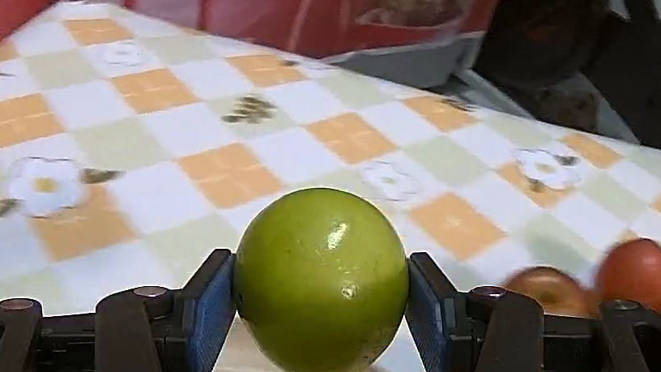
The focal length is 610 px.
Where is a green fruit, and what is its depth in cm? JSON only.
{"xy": [321, 277], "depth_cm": 13.2}
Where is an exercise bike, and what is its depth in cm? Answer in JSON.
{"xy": [556, 25], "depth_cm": 140.9}
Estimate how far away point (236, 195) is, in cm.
39.0
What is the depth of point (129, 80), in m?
0.472
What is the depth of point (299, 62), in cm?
56.1
